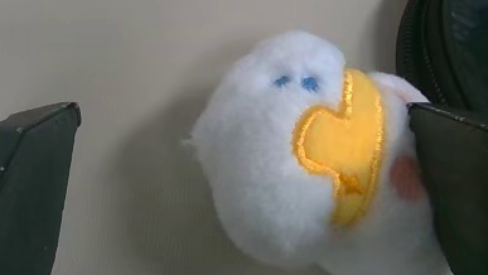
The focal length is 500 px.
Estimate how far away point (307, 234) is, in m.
0.096
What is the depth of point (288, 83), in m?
0.105
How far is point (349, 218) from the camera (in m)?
0.095
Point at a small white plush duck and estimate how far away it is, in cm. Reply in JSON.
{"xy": [323, 163], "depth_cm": 9.6}
